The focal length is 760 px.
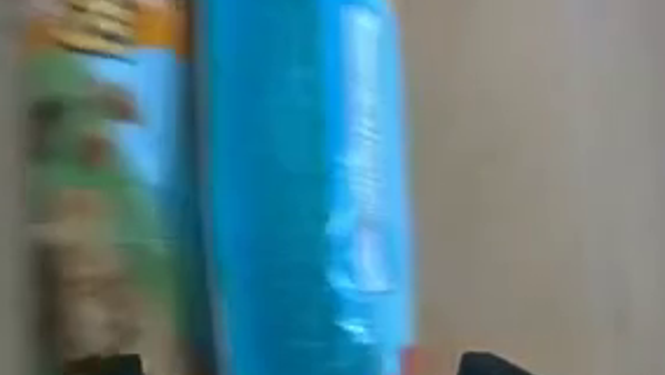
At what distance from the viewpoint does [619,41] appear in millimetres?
147

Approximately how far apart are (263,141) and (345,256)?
0.022m

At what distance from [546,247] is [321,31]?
0.186 feet

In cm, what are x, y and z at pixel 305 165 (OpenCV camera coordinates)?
(-0.5, -0.3, 12.2)

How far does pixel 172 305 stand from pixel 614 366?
0.263 feet

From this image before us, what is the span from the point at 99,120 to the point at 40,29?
18 millimetres

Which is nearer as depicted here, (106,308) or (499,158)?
(106,308)

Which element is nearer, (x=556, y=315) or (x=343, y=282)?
(x=343, y=282)

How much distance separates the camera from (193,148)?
0.424 feet

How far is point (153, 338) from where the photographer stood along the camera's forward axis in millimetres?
123

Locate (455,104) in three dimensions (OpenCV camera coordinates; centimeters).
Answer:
(2.2, -1.5, 14.6)

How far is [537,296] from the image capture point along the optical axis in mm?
142

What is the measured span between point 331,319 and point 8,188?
71 millimetres

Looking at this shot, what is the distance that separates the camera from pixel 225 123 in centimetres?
12.5

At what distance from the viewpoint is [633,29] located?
14.7 cm

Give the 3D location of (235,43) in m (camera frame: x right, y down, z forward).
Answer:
(-0.016, -0.023, 0.127)

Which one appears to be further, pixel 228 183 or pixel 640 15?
pixel 640 15

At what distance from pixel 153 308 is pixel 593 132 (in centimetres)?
8.5

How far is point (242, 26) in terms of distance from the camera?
12.7 cm

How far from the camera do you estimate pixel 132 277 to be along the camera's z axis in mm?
123

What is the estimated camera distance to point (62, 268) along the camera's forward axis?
122 mm
